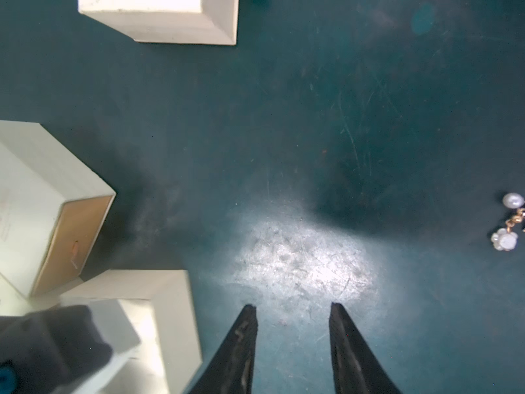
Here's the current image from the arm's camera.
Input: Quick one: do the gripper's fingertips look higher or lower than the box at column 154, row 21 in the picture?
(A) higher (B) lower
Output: (B) lower
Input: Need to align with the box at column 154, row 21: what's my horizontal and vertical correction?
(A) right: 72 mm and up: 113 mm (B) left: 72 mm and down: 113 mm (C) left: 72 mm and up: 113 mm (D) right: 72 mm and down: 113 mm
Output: (C) left: 72 mm and up: 113 mm
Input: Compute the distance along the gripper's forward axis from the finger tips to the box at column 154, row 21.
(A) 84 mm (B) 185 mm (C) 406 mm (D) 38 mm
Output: (A) 84 mm
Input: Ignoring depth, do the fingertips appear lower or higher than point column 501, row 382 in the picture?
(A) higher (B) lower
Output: (A) higher
